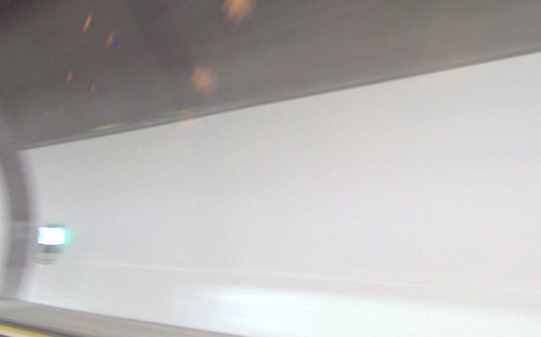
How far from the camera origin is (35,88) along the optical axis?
1348cm

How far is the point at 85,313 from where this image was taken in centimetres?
1279

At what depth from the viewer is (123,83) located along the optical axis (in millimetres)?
11394

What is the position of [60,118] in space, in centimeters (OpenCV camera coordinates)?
(-371, -83, 1330)

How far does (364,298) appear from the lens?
7.84 m

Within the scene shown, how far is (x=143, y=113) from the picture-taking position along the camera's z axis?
11292 millimetres

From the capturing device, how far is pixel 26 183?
1532cm

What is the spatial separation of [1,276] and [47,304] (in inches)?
109

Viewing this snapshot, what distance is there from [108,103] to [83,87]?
60 centimetres

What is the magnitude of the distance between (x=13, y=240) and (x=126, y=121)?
18.6 feet

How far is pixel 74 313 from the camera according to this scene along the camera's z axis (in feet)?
42.7

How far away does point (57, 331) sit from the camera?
10675mm

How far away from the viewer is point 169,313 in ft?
35.4

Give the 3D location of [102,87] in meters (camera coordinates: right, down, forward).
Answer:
(-2.65, -1.24, 11.77)

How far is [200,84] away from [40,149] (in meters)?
5.68

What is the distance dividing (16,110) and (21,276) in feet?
11.1

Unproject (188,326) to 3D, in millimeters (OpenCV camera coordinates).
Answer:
(-1197, 2235, 10279)
